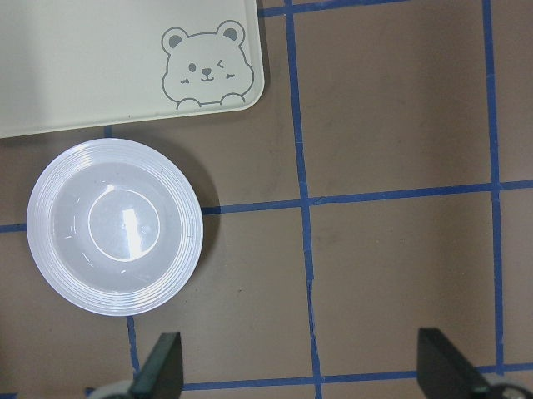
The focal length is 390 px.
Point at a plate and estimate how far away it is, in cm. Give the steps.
Position in the image: (115, 229)
Edges: (114, 139), (114, 315)
Size in pixels = 315 − 139 = 176 px
Physical size ≈ 22.3 cm
Distance = focal length × physical size / size in pixels = 390 × 22.3 / 176 = 49.4 cm
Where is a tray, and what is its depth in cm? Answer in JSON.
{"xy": [95, 62], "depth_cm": 49.1}
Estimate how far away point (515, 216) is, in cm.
48.3
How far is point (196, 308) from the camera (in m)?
0.52
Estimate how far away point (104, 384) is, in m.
0.53
